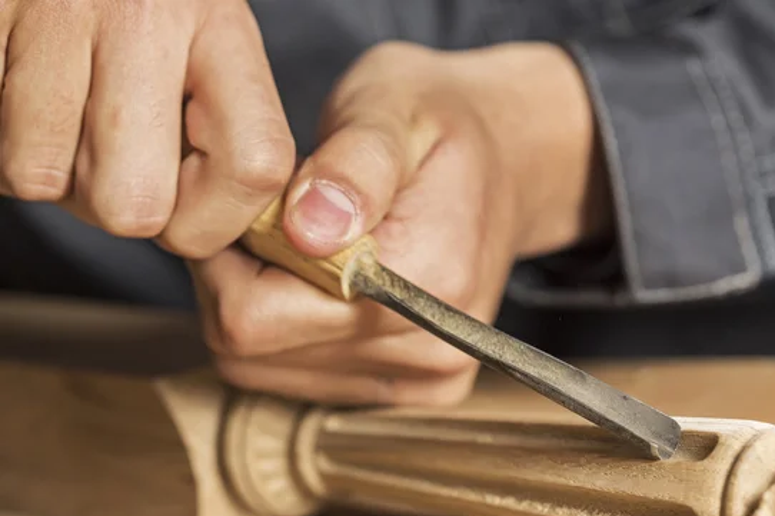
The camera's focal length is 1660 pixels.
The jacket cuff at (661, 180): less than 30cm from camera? no
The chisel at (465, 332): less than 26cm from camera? no
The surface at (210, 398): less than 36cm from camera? no
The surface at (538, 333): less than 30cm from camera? no
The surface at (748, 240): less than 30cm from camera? no
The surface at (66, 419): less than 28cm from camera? no
